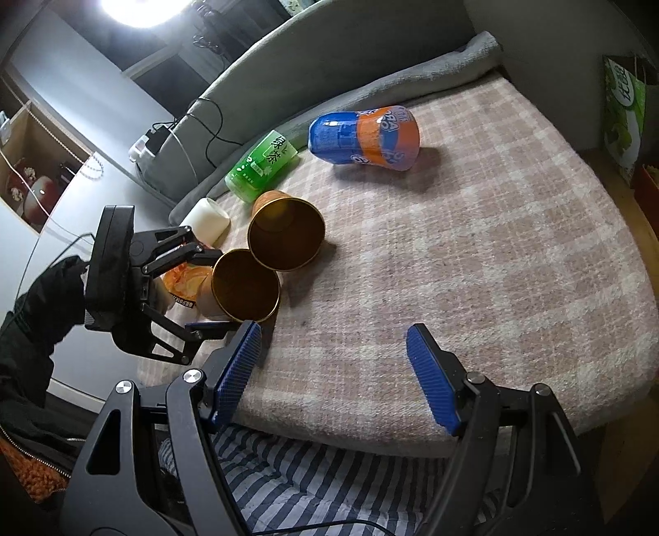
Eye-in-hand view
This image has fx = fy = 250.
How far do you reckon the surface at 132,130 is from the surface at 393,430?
979 mm
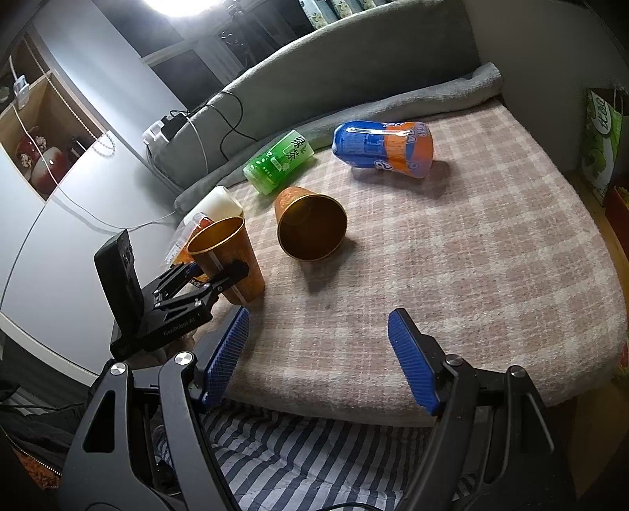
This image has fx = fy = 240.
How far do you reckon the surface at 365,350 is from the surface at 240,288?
149 mm
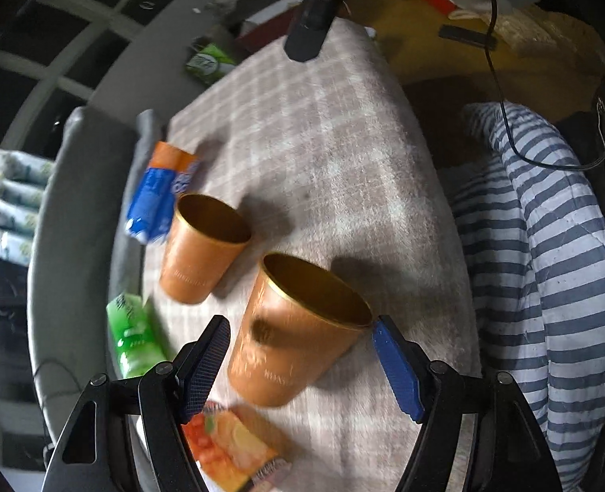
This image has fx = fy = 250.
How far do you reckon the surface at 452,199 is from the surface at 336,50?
222 mm
